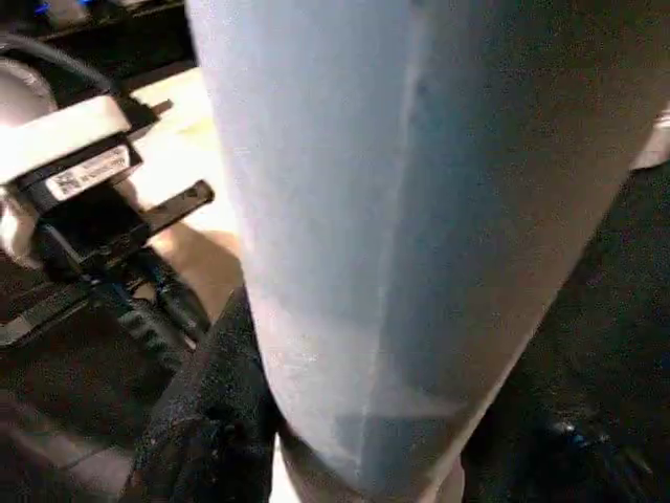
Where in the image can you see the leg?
[419,210]

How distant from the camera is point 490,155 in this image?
0.127 feet

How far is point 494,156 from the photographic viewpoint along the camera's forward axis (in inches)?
1.53

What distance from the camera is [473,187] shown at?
4.1 cm
